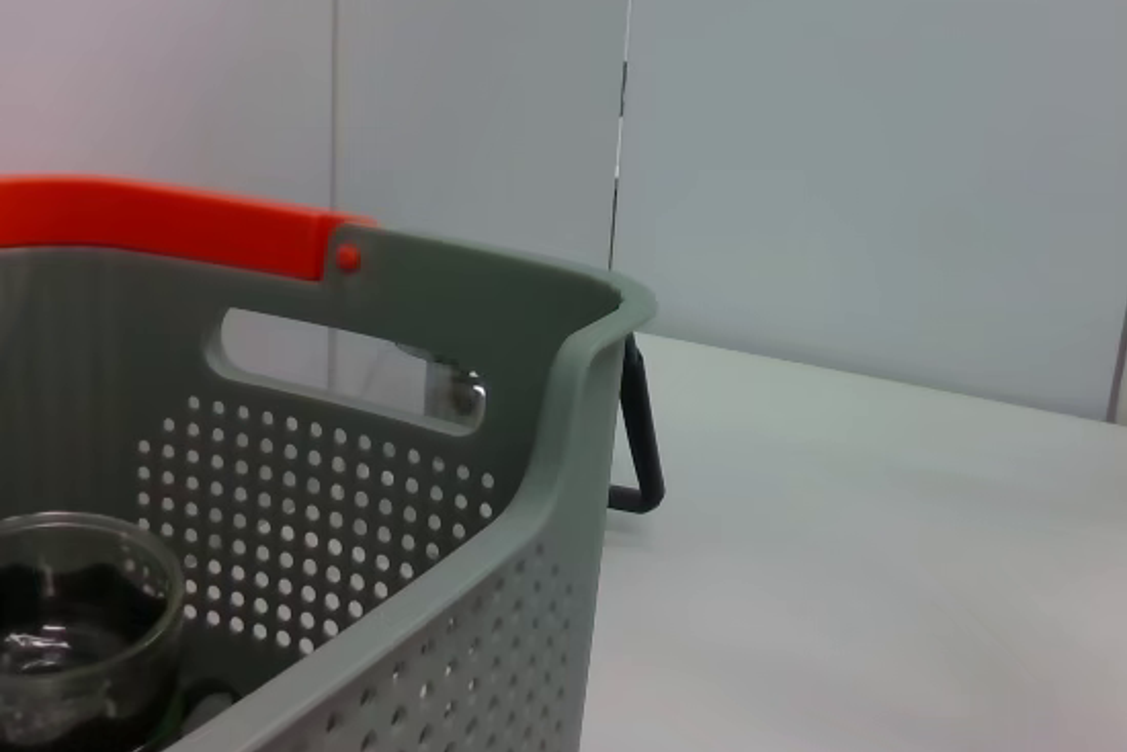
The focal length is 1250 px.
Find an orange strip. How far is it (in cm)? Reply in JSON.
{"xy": [89, 212], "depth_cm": 44.0}
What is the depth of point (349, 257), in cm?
41.3
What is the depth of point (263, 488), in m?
0.441
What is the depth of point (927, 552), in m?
0.645
